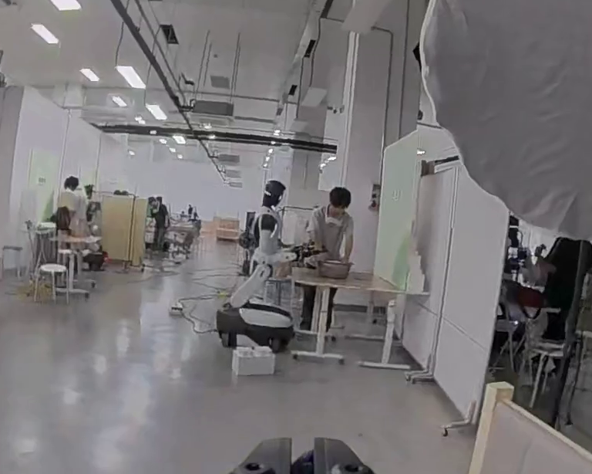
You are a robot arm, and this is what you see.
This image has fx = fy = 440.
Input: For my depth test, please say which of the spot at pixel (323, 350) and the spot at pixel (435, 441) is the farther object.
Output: The spot at pixel (323, 350).
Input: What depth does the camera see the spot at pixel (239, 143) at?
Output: 674 cm.
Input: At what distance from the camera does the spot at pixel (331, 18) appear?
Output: 643 cm.
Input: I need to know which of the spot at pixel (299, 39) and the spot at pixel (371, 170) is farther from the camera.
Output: The spot at pixel (299, 39).
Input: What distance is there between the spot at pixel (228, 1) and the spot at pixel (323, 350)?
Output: 576 cm.
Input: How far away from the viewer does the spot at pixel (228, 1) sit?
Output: 657 cm.
